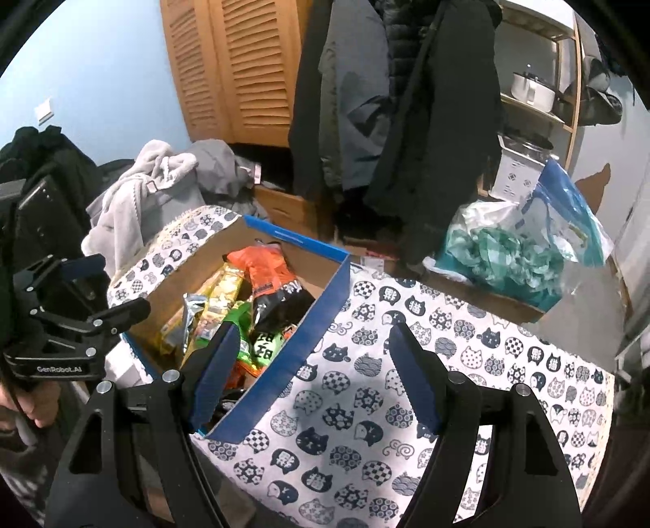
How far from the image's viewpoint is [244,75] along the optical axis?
66.2 cm

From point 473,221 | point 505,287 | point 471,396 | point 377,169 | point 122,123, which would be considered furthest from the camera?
point 122,123

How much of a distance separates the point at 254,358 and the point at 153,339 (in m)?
0.195

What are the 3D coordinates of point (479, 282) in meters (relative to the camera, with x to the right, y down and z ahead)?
(0.357, 0.041, 0.459)

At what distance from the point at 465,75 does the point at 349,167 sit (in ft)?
1.267

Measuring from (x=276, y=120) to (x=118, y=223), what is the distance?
1.913 feet

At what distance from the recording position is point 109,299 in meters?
0.461

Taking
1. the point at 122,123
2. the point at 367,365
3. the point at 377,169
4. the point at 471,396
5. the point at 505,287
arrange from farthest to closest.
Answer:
the point at 122,123 → the point at 377,169 → the point at 505,287 → the point at 367,365 → the point at 471,396

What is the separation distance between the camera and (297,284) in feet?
1.078

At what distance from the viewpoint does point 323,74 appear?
0.481 metres

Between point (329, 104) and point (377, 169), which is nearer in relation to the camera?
point (329, 104)

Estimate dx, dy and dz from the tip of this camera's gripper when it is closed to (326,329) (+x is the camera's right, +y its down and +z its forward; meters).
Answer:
(0.018, 0.071, 0.265)

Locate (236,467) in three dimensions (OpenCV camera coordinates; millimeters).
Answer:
(-105, 274, 241)

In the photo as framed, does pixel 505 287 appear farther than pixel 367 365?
Yes

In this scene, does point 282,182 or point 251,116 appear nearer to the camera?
point 251,116

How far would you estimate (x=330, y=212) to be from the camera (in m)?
0.981

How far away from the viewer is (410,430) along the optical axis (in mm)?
271

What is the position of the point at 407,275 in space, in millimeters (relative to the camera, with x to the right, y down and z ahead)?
(289, 38, 742)

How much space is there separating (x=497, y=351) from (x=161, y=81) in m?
1.536

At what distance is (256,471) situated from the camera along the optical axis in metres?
0.238

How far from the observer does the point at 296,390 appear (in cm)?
32.9

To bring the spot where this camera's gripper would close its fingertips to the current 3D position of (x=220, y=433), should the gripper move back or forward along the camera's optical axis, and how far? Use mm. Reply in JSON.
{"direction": "forward", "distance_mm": 84}

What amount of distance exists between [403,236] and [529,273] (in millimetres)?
300

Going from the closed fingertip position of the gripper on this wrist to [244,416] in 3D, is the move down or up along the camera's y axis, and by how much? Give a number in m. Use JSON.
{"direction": "down", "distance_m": 0.144}

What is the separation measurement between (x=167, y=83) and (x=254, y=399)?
1.343 metres

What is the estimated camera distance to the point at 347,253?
1.180 ft

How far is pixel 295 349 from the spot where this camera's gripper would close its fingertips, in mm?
192
